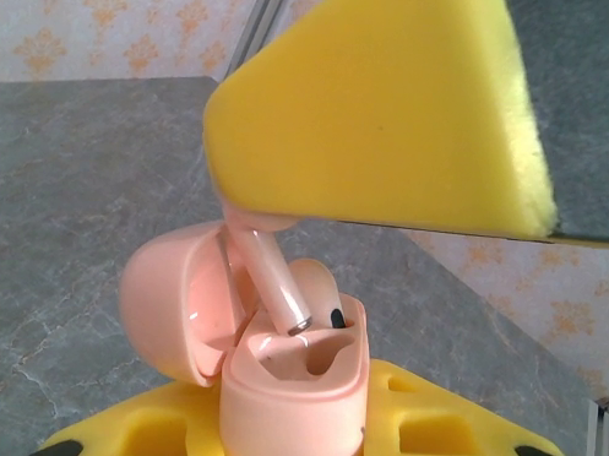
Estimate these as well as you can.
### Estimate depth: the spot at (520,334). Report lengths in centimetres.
about 62.5cm

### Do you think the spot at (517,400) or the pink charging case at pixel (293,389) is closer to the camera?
the pink charging case at pixel (293,389)

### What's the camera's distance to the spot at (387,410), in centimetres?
about 7.0cm

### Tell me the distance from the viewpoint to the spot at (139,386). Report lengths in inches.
about 12.9in

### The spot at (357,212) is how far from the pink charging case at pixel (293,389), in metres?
about 0.023m

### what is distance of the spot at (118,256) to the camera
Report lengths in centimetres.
about 40.5cm

